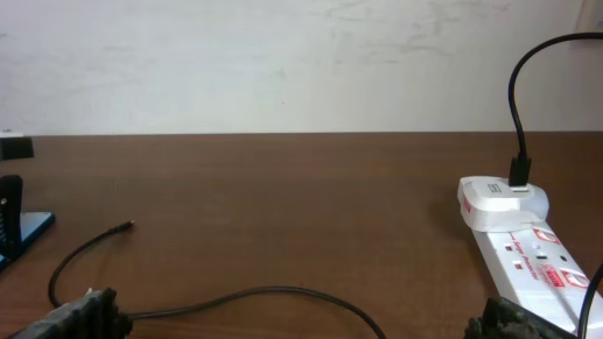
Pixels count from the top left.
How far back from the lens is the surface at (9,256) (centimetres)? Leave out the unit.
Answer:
35.6
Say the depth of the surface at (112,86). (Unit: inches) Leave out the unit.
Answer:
24.6
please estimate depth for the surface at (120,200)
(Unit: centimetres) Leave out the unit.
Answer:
47.3
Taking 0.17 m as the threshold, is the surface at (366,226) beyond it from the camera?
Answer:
Yes
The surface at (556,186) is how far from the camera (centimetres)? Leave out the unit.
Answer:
45.1
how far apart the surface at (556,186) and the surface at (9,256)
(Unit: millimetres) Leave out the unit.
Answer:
596
